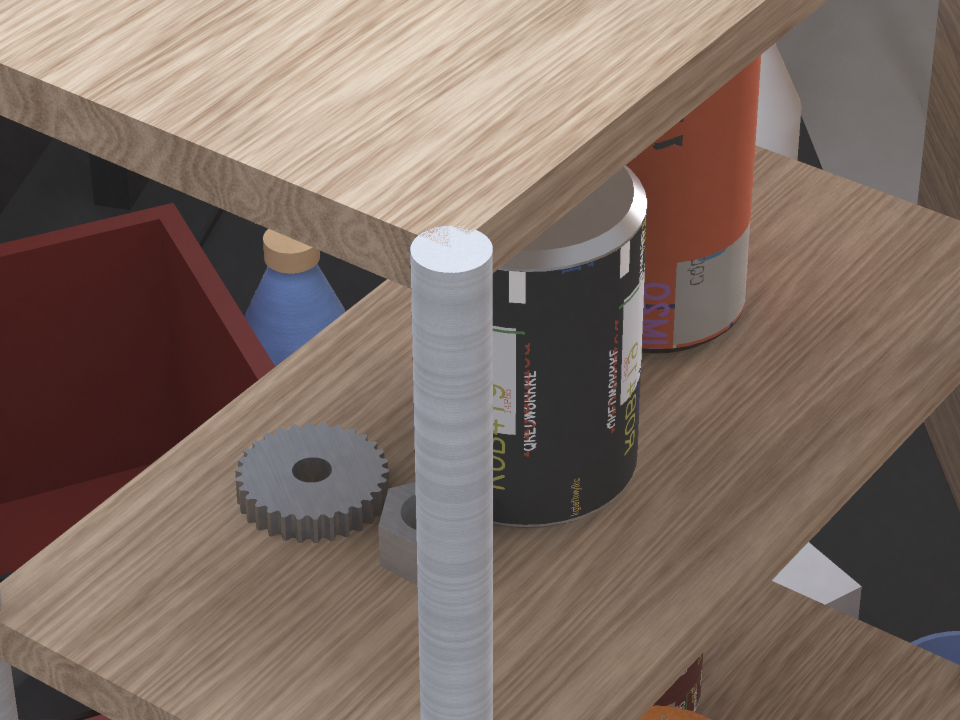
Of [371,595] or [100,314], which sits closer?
[371,595]

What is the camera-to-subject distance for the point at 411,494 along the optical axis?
91.7 centimetres

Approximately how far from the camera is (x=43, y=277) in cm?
155.3

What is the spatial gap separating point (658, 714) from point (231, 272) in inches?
31.42

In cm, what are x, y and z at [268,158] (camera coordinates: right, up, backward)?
(-5.3, 5.0, -71.4)

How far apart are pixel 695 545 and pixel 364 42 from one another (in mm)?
240

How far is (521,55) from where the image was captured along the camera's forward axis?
0.753 metres

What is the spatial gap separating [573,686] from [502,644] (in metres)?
0.029

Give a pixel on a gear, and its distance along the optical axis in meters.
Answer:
(315, 504), 0.924 meters

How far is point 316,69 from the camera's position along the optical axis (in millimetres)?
748

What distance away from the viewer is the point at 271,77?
29.32 inches

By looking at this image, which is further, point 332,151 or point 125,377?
point 125,377

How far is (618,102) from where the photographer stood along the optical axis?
0.735 meters

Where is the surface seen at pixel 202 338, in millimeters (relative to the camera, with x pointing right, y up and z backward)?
(-149, 12, -1538)

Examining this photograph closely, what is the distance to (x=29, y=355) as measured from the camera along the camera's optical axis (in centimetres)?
157.8

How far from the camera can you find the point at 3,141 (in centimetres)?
169.4

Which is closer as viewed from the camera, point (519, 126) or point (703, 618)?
point (519, 126)

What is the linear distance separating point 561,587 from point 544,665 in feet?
0.119
